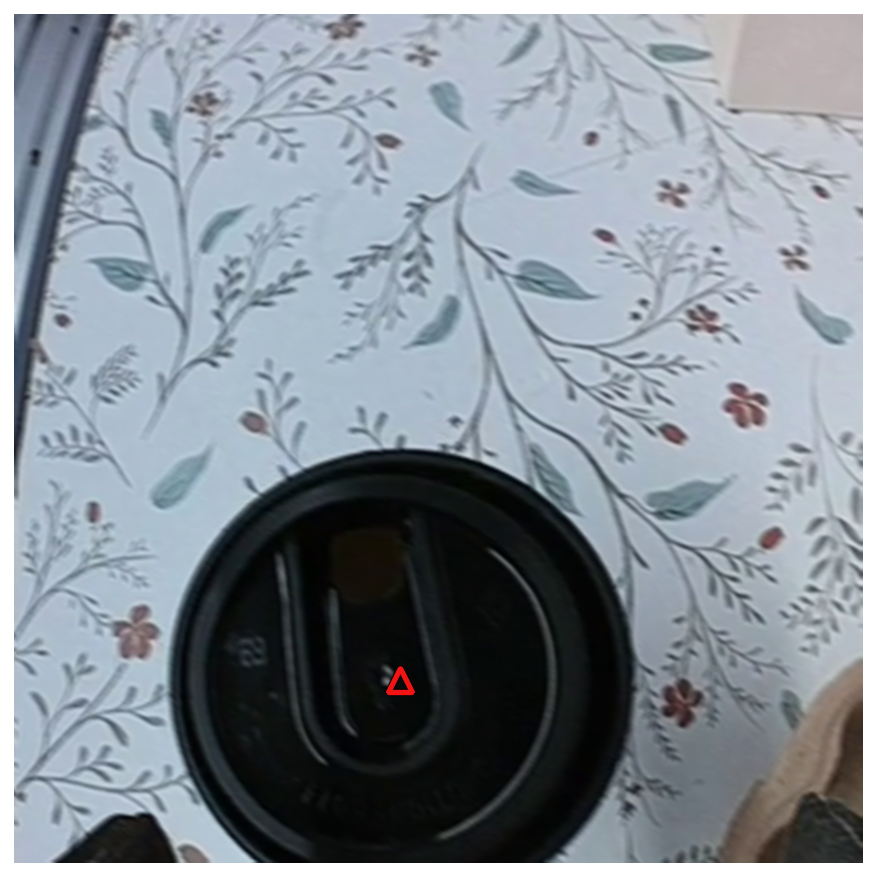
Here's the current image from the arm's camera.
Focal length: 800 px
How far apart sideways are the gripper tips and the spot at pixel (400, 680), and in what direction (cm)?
1.2cm left
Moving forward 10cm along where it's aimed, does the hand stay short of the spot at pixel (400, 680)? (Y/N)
N
